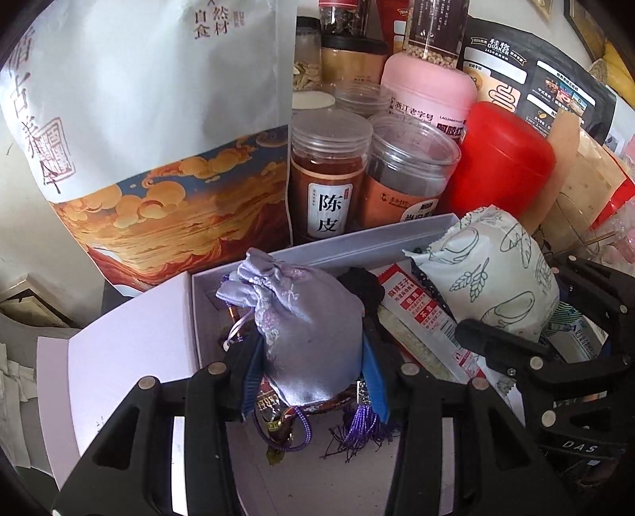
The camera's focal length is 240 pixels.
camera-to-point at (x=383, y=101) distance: 19.0 centimeters.
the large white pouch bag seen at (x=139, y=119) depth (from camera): 7.6 centimeters.
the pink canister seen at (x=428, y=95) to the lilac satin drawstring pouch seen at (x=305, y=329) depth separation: 8.0 centimeters.
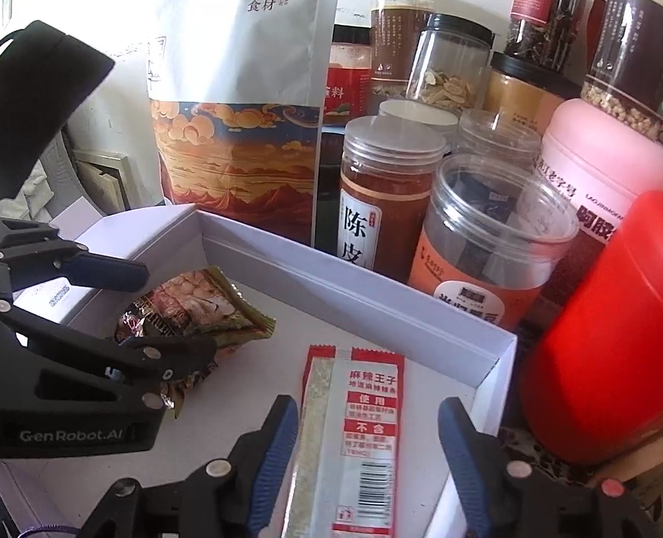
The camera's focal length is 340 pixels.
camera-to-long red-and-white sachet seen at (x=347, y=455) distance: 14.9 centimeters.
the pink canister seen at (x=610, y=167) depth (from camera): 13.2 centimeters.
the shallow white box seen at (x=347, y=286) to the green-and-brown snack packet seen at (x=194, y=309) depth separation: 3.1 centimeters.
